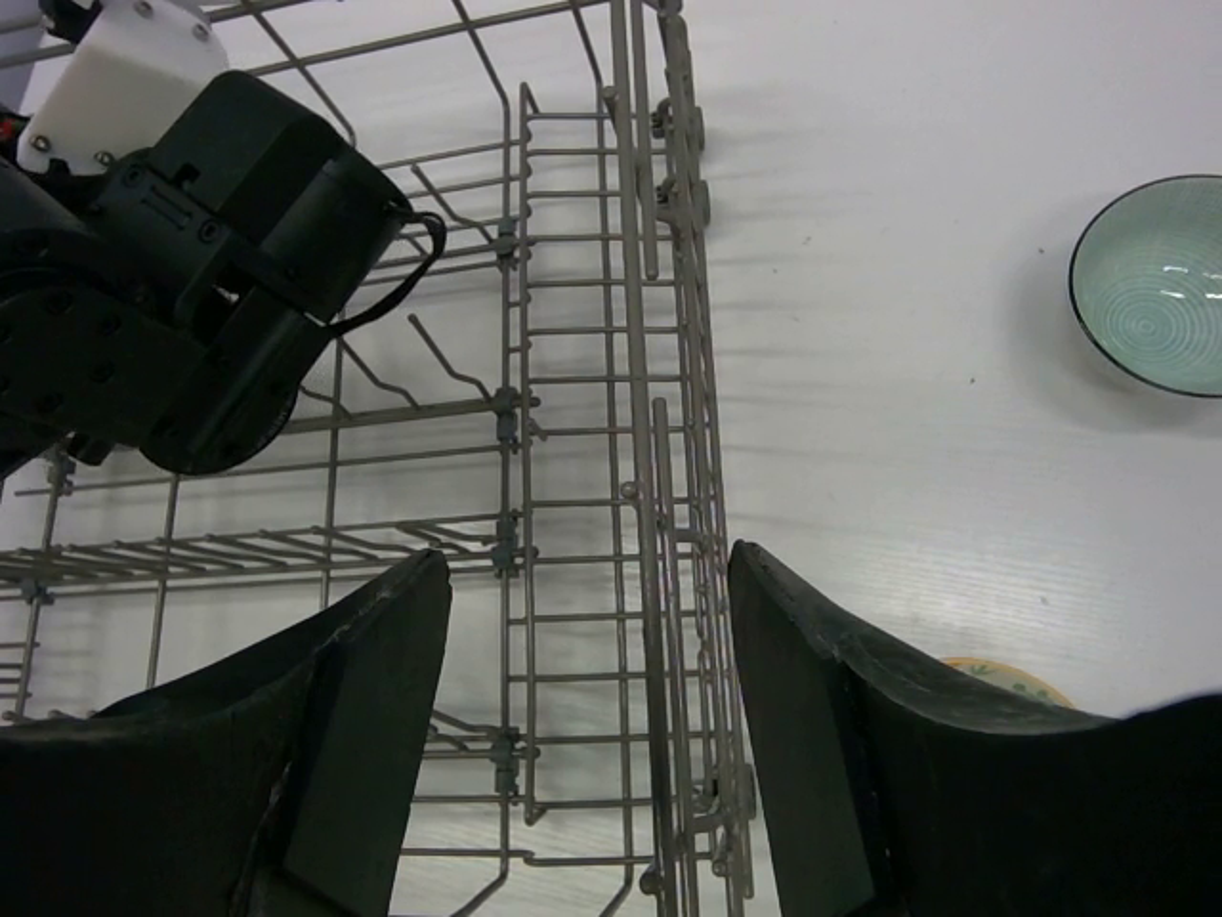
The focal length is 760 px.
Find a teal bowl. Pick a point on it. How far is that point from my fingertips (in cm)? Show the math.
Where the fingertips would meet: pixel (588, 562), depth ≈ 14.9 cm
Teal bowl: pixel (1156, 281), depth ≈ 38.0 cm
Ahead = object depth - fingertip depth = 38.0 - 14.9 = 23.1 cm
Right of the fingertips ≈ 28.1 cm
Down from the fingertips ≈ -11.2 cm
Distance = sqrt(ahead^2 + right^2 + down^2) = sqrt(23.1^2 + 28.1^2 + (-11.2)^2) = 38.1 cm
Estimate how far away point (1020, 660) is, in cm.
37.4
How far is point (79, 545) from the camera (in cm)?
46.5
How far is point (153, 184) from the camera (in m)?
0.21
